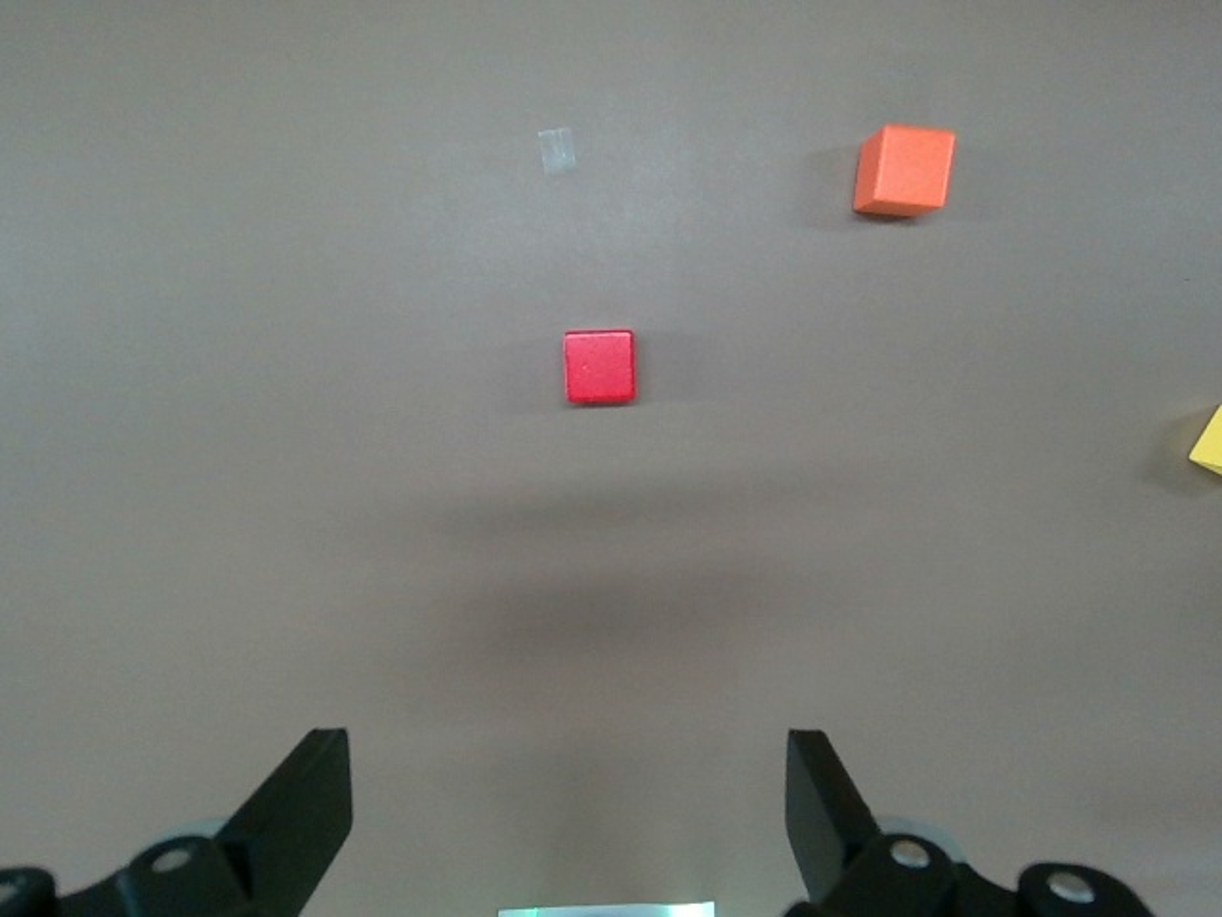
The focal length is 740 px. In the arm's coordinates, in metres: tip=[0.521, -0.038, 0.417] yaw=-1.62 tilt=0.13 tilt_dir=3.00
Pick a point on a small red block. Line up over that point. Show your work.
Small red block: at (600, 358)
Going straight down, the gripper lands at: (609, 429)
Error right in the picture ~ -0.004 m
Error up in the picture ~ 0.058 m
Picture right, in the arm's axes = (cos(yaw), sin(yaw)) = (cos(-1.62), sin(-1.62)) = (-0.049, -0.999)
Picture up, in the arm's axes = (-sin(yaw), cos(yaw)) = (0.999, -0.049)
Move = error right * picture right + error up * picture up = -0.004 * (-0.049, -0.999) + 0.058 * (0.999, -0.049) = (0.058, 0.001) m
New position = tip + move = (0.521, -0.038) + (0.058, 0.001) = (0.579, -0.037) m
Distance to move = sqrt(0.058**2 + 0.001**2) = 0.058 m
Lined up to begin with (within 0.02 m)? 0.058 >= 0.02, so no
